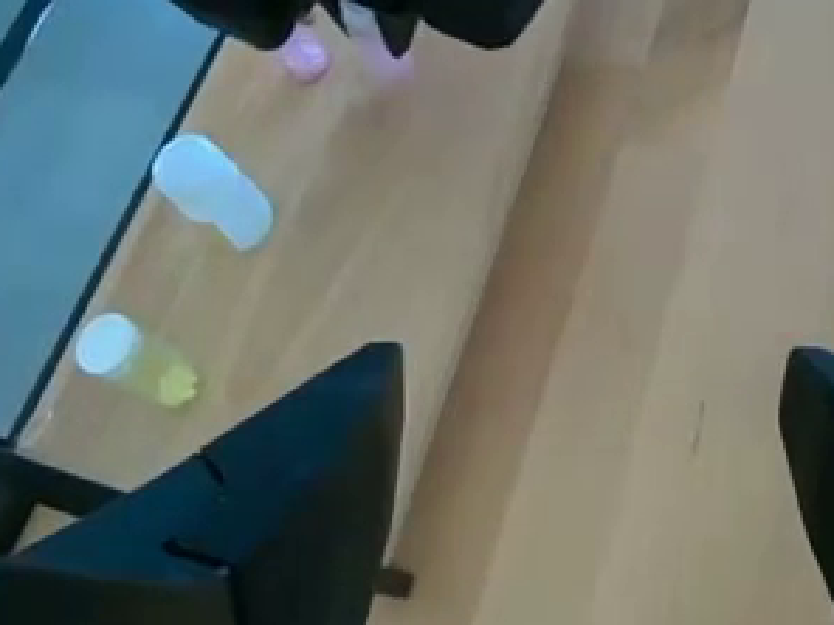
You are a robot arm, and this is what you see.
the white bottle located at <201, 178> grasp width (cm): 3.2
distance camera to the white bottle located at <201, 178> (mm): 410
